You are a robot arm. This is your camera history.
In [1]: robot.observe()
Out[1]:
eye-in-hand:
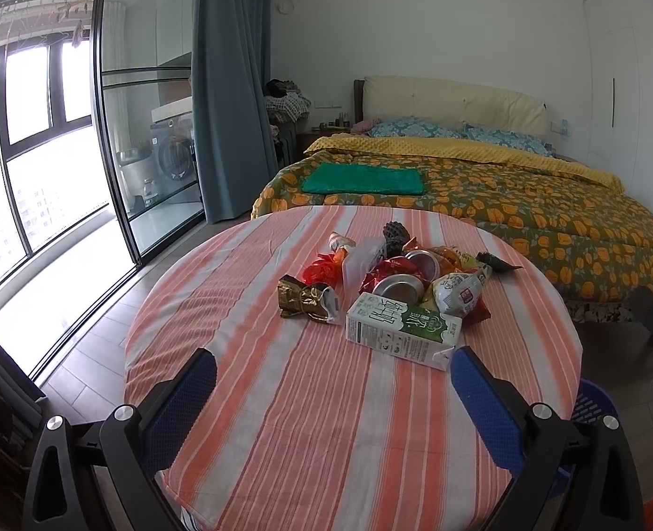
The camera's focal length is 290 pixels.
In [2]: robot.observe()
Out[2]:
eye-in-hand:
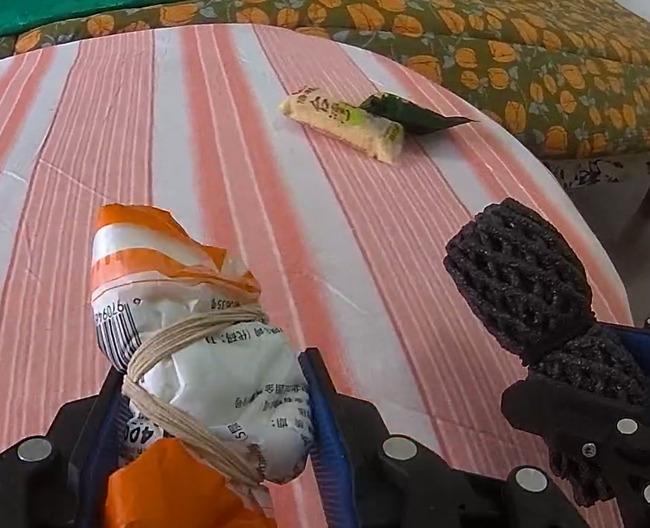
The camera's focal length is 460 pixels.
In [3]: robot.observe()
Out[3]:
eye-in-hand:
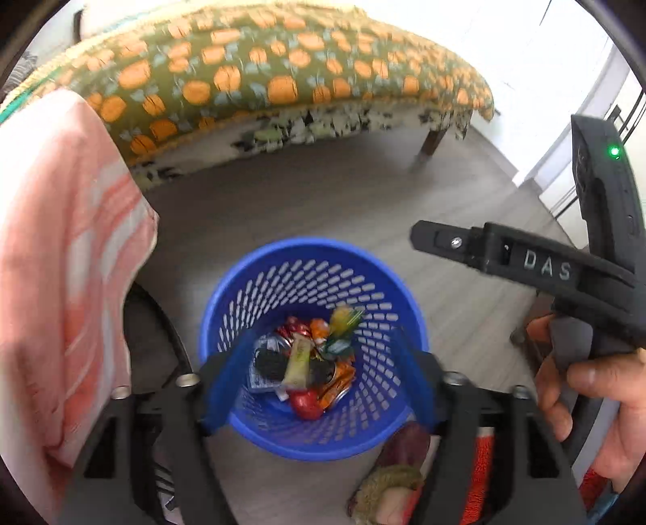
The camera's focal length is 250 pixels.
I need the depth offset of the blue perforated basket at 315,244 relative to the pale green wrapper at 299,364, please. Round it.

roughly -8cm

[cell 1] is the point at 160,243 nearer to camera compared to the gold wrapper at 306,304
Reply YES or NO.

NO

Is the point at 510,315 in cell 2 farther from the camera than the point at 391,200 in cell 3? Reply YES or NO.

NO

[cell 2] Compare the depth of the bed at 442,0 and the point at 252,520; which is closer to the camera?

the point at 252,520

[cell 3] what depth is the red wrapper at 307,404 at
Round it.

roughly 36cm

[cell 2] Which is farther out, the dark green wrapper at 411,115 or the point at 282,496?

the dark green wrapper at 411,115

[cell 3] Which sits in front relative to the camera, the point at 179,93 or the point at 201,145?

the point at 179,93

